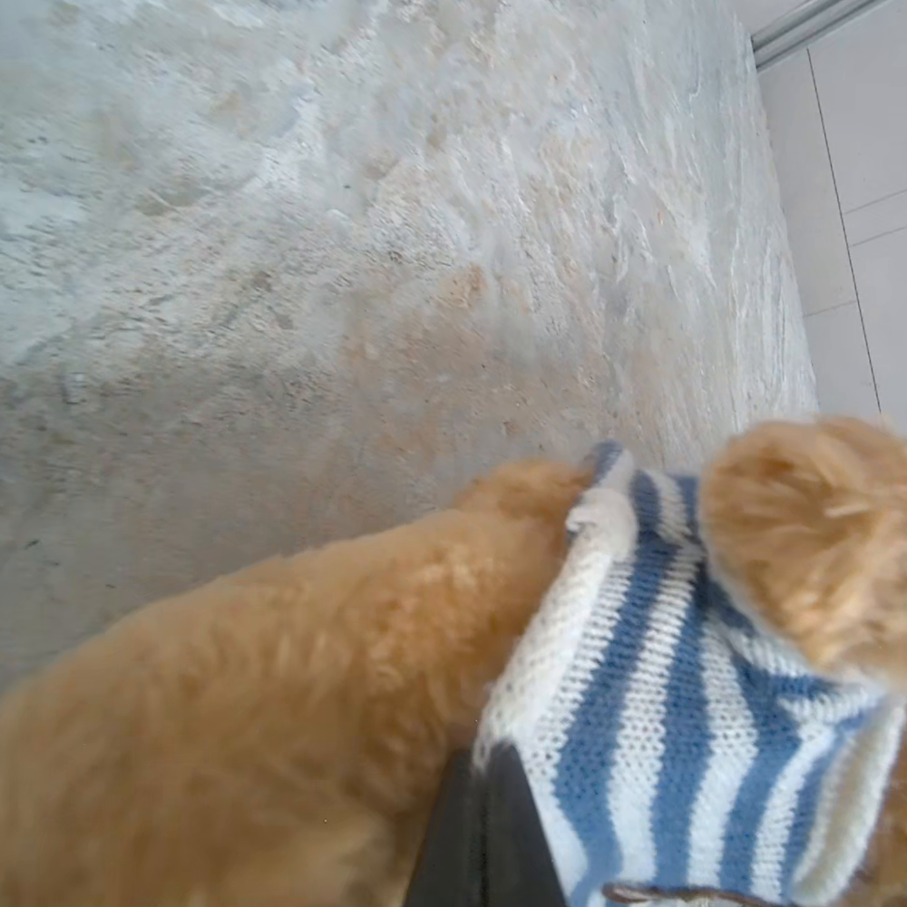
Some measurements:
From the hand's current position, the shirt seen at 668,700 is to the right.
